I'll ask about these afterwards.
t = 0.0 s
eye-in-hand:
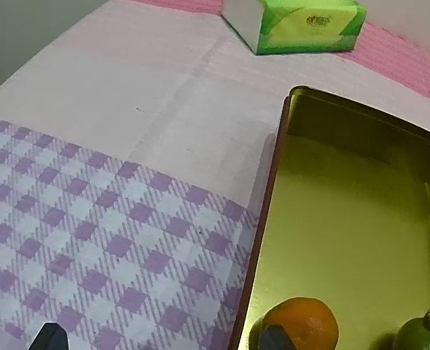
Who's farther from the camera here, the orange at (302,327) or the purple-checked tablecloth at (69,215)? purple-checked tablecloth
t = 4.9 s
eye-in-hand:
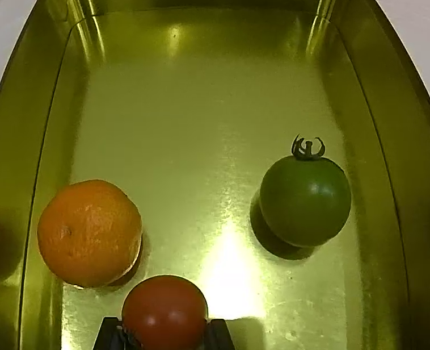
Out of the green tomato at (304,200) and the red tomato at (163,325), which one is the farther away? green tomato
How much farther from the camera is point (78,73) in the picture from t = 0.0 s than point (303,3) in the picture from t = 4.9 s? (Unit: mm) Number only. 95
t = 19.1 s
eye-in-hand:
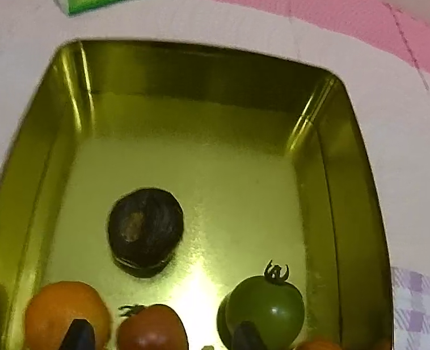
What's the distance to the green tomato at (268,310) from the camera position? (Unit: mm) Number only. 141
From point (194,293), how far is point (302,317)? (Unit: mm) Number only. 56
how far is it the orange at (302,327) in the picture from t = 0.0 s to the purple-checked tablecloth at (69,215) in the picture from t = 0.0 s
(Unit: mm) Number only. 154
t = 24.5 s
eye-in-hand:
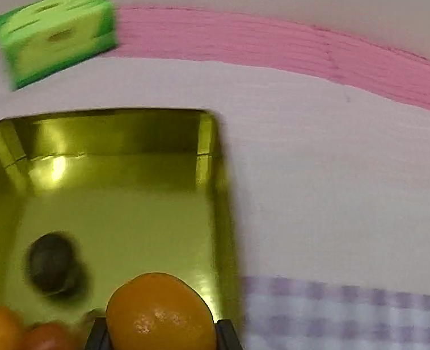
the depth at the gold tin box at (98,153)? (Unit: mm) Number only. 268
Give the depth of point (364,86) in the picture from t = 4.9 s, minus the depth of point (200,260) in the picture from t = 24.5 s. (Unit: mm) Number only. -37
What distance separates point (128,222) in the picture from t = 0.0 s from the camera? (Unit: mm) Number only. 209
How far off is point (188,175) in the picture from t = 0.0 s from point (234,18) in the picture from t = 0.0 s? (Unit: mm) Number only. 222
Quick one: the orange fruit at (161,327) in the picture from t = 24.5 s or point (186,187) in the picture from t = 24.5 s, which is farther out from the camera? point (186,187) in the picture from t = 24.5 s
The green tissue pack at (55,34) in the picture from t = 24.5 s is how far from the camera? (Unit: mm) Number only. 319
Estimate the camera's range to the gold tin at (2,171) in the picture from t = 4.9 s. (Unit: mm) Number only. 118
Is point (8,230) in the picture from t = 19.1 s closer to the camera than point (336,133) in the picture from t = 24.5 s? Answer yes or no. Yes.
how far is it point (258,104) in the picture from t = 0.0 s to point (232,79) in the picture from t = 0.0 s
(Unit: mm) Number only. 38
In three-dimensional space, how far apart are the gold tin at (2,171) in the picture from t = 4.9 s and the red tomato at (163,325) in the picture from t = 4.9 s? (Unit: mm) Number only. 85
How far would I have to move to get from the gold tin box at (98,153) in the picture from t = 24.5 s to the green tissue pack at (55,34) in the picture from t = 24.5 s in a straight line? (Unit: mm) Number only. 159
